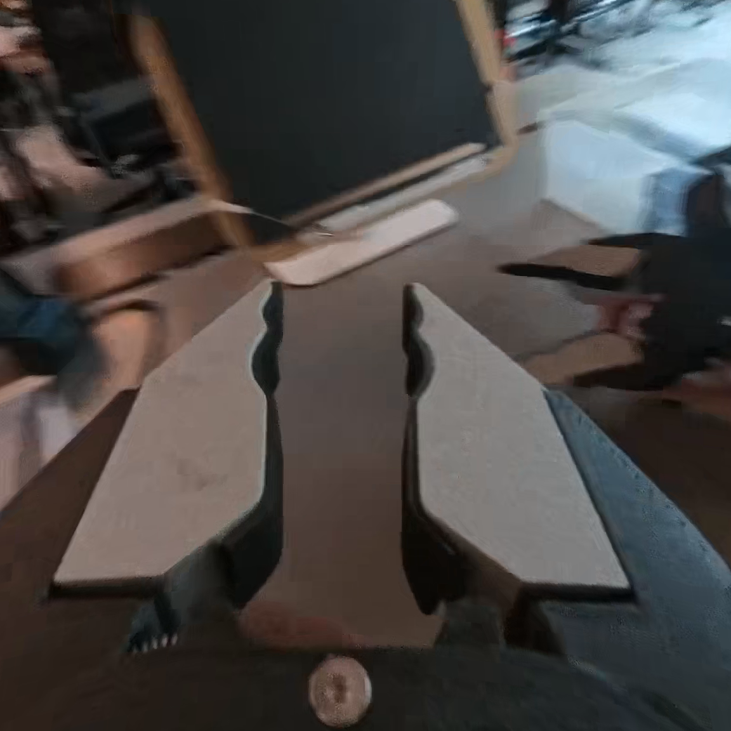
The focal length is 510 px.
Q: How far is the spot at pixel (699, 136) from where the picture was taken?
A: 61.2 cm
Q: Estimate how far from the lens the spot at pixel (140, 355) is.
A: 49.4 cm
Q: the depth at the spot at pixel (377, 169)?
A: 46.3 cm
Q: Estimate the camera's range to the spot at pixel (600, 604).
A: 6.5 cm
